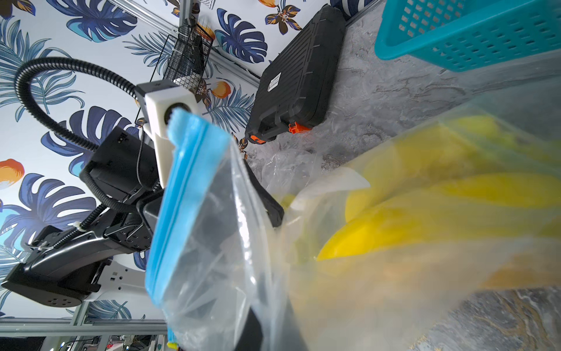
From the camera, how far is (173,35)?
29.76 inches

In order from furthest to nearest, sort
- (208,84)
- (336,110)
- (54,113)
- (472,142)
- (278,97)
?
(208,84), (54,113), (278,97), (336,110), (472,142)

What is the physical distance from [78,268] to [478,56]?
62.1 cm

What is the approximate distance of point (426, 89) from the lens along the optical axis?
0.279 metres

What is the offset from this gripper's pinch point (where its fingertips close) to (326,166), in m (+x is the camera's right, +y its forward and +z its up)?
(0.112, 0.311, 0.060)

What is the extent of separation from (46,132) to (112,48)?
33.4 centimetres

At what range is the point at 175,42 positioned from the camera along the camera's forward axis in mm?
764

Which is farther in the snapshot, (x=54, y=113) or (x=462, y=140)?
(x=54, y=113)

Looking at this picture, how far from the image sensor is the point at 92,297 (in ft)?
1.270

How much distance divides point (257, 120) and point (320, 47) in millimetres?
278

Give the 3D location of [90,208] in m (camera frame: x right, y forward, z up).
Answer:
(-0.611, 0.662, -0.114)

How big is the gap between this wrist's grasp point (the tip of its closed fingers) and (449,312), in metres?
0.208

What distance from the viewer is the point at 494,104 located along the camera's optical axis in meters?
0.209

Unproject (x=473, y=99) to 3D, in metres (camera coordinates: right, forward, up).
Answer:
(0.234, 0.227, 0.077)

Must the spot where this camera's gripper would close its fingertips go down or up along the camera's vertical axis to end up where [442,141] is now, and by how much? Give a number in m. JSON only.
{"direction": "up", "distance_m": 0.083}

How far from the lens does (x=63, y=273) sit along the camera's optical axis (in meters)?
0.327

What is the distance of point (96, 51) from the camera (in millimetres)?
671

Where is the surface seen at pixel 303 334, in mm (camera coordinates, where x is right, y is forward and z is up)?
(27, 163, -126)

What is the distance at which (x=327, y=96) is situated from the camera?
1.512 ft

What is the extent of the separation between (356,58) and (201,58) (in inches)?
22.52

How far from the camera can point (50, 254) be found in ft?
0.994

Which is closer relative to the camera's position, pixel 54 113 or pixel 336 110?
pixel 336 110

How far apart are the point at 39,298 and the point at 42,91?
0.608 metres

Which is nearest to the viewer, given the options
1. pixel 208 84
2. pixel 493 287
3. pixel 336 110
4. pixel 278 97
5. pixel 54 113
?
pixel 493 287

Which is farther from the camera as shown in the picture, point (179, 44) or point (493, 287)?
point (179, 44)

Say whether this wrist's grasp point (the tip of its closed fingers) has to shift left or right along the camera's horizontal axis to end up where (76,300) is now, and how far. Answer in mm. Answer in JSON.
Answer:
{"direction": "left", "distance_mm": 359}

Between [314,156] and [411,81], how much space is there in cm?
21.0
